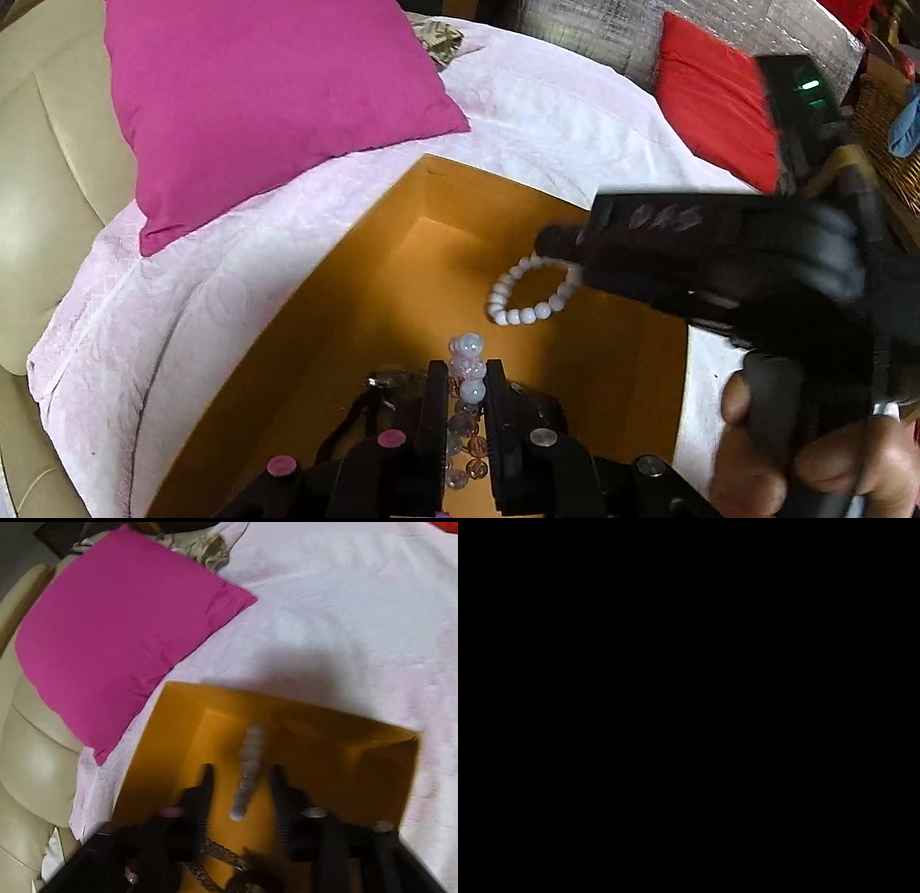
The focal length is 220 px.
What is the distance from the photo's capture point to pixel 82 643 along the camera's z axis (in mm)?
283

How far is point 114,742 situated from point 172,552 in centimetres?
34.6

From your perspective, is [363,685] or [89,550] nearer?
[363,685]

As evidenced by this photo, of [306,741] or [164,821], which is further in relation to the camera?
[306,741]

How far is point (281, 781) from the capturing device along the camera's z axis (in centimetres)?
9.9

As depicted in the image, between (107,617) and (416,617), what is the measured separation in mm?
398

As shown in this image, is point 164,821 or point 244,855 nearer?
point 164,821

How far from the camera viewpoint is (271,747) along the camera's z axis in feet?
0.580

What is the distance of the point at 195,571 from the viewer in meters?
0.312

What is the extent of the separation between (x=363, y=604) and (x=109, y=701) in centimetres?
35.8

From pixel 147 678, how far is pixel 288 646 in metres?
0.201

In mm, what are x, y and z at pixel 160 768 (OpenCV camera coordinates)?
(-67, 60, 207)

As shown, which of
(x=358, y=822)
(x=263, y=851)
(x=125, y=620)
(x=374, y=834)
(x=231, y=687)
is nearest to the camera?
(x=374, y=834)

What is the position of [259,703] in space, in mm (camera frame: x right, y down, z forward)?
(21, -2, 148)

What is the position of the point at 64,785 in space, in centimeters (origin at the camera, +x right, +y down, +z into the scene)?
(-35.8, 16.5, 36.5)

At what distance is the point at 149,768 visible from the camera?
198mm

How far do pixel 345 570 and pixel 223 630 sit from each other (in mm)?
208

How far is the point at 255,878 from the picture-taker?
12.3 centimetres

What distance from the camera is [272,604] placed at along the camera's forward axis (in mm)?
288

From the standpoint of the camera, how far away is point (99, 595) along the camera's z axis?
0.286m

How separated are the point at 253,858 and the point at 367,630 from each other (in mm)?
226

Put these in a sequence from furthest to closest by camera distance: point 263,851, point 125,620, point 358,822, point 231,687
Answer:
point 125,620 → point 231,687 → point 263,851 → point 358,822

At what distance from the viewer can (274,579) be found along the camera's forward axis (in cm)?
33.4
